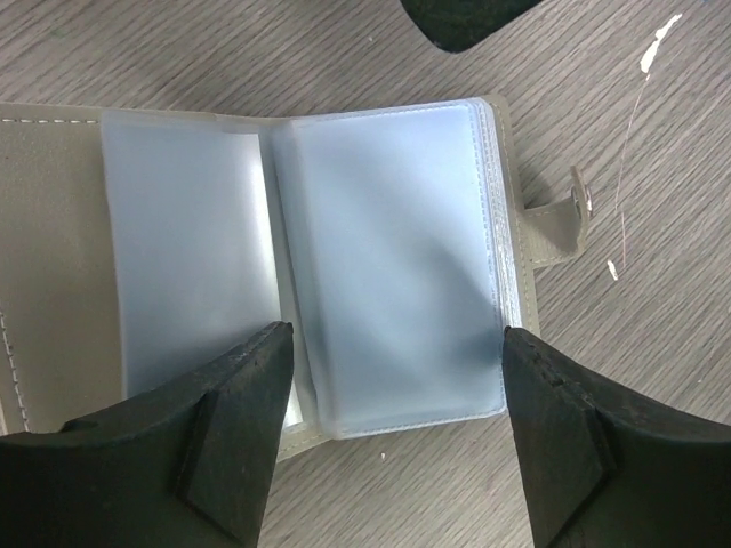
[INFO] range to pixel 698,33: 185mm
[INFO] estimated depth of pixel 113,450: 60mm
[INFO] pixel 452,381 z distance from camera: 144mm
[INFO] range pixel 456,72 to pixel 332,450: 136mm
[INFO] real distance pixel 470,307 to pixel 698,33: 152mm
